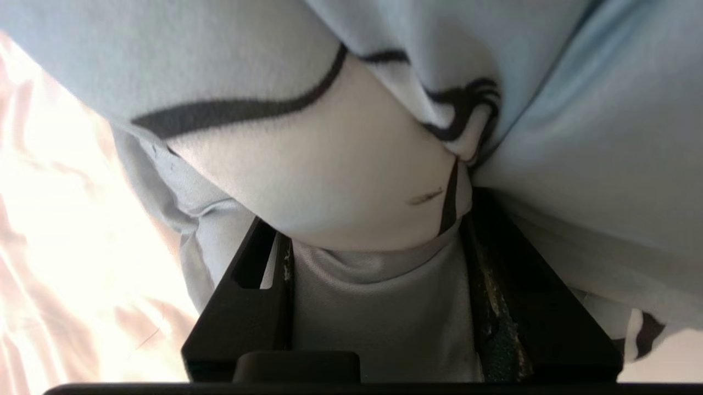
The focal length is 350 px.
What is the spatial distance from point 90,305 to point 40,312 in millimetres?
46

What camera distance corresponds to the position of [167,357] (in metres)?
0.208

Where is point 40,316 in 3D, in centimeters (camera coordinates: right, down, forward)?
(-20.5, 7.8, 23.6)

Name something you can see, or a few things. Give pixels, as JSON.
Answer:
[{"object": "pillow fabric", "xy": [352, 180]}]

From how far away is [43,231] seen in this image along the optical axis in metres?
0.221

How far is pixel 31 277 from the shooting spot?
23.3 centimetres

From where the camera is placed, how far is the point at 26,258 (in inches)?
9.09

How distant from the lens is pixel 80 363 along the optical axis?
229 millimetres

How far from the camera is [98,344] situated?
22.8 centimetres

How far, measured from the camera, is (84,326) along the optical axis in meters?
0.225

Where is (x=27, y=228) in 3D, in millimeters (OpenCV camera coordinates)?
(-204, 19, 225)

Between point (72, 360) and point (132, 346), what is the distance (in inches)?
2.06

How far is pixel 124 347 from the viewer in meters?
0.219
